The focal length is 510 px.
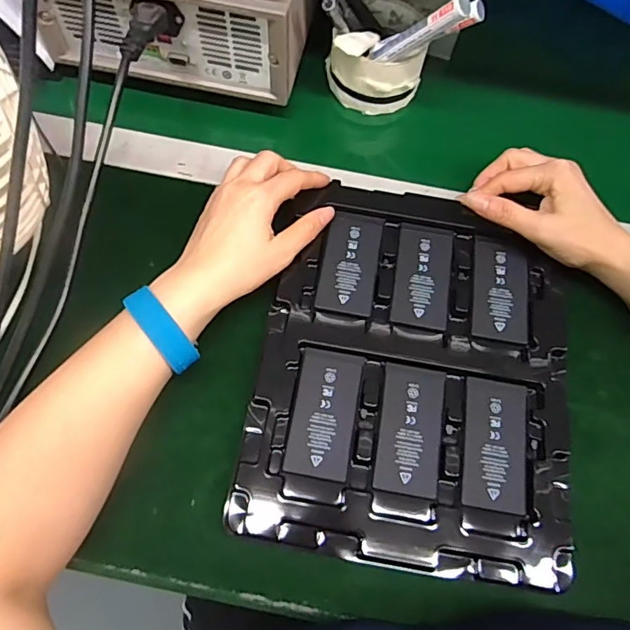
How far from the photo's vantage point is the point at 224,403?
0.35 m

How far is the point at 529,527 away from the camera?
1.082 feet

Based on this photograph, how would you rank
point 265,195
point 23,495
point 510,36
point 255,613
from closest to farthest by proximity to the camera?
point 23,495
point 255,613
point 265,195
point 510,36

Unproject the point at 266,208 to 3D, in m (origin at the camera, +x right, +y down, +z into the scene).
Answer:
(-0.034, -0.076, 0.363)

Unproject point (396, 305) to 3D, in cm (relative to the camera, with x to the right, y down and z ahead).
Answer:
(6.1, -0.7, 38.7)

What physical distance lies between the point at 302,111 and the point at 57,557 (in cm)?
42.2

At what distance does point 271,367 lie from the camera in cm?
36.0

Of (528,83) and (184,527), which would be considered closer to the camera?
(184,527)

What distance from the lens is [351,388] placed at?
361mm

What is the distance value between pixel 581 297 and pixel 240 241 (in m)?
0.26

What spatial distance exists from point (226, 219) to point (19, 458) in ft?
0.63

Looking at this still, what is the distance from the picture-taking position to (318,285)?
39.0cm

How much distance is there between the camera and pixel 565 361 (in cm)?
37.9

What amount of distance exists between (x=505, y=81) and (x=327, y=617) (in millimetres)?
595

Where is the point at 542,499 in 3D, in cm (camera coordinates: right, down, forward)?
(15.0, 12.1, 33.7)

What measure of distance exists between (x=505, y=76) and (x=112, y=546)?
626mm

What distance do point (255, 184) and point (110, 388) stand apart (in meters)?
0.17

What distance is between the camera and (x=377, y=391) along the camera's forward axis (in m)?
0.36

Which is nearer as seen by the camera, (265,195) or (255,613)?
(255,613)

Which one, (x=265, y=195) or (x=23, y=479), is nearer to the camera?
(x=23, y=479)

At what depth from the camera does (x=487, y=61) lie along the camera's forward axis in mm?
599

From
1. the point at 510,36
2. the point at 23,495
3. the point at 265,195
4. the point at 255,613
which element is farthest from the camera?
the point at 510,36

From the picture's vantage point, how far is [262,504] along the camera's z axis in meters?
0.34
